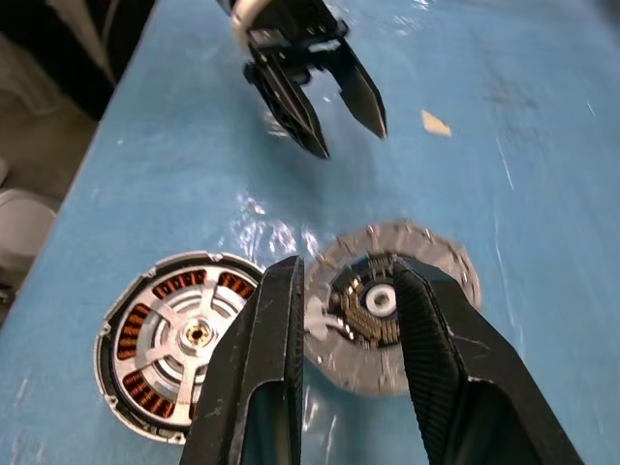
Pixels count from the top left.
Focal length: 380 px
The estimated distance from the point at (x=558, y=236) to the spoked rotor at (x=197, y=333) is 11 in.
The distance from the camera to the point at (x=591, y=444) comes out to 9 in.
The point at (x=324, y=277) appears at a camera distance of 8 in.
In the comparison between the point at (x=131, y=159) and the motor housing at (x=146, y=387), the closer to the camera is the motor housing at (x=146, y=387).
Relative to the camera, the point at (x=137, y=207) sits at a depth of 10 in.
